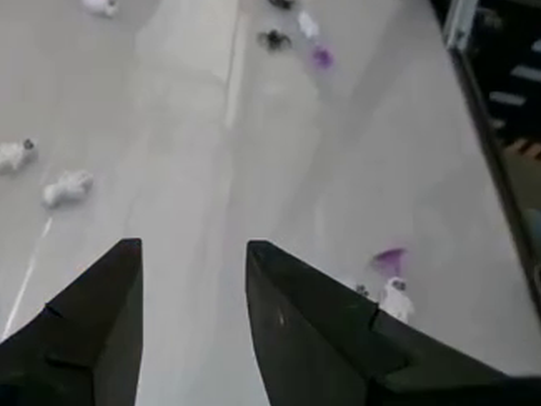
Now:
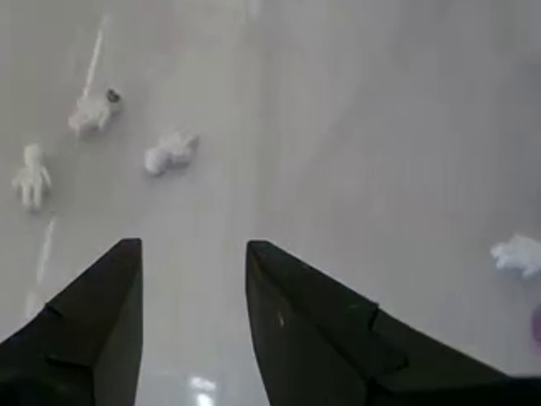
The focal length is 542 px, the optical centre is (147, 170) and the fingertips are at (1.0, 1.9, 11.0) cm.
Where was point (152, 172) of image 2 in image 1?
[49, 203]
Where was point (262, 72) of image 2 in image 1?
[154, 140]
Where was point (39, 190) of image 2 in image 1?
out of view
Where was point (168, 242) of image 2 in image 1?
[61, 261]
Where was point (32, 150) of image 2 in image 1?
out of view
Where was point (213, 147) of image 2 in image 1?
[104, 190]
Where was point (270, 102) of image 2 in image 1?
[156, 162]
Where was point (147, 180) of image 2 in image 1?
[45, 209]
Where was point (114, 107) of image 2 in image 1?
[27, 152]
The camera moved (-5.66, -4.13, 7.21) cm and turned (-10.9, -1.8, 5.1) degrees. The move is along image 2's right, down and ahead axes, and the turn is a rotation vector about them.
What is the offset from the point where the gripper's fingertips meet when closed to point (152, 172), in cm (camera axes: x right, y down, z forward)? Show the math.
Match in image 1: (49, 203)
Lens distortion: small
With the camera's turn undone = (49, 203) rotated by (10.9, 1.8, -5.1) degrees = (65, 108)
Disparity in x = 65 - 152 = -87 px
Pixels from centre = 65 - 147 = -82 px
Depth = (focal length * move right - pixels from centre * move ahead) / disparity = (542 * (-5.66) - (-82) * 7.21) / (-87) = (-3067.72 - (-591.22)) / (-87) = -2476.5 / (-87) = 28.5 cm
Right of the camera = (x - centre x) * depth / focal length = (152 - 147) * 28.5 / 542 = 0.3 cm
Down from the camera = (y - centre y) * depth / focal length = (172 - 170) * 28.5 / 542 = 0.1 cm
Offset = (right, down, depth) - fingertips = (0.3, 0.1, 28.5) - (1.0, 1.9, 11.0) = (-0.7, -1.8, 17.5) cm
If I closed now, would that point be between the fingertips? no
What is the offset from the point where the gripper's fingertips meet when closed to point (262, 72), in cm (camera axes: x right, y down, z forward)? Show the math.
Match in image 1: (154, 140)
Lens distortion: small
With the camera's turn undone = (154, 140) rotated by (10.9, 1.8, -5.1) degrees = (164, 33)
Disparity in x = 164 - 262 = -98 px
Pixels from centre = 164 - 147 = 17 px
Depth = (focal length * move right - pixels from centre * move ahead) / disparity = (542 * (-5.66) - 17 * 7.21) / (-98) = (-3067.72 - 122.57) / (-98) = -3190.29 / (-98) = 32.6 cm
Right of the camera = (x - centre x) * depth / focal length = (262 - 147) * 32.6 / 542 = 6.9 cm
Down from the camera = (y - centre y) * depth / focal length = (72 - 170) * 32.6 / 542 = -5.9 cm
Offset = (right, down, depth) - fingertips = (6.9, -5.9, 32.6) - (1.0, 1.9, 11.0) = (5.9, -7.8, 21.6) cm
If I closed now, would that point be between the fingertips? no
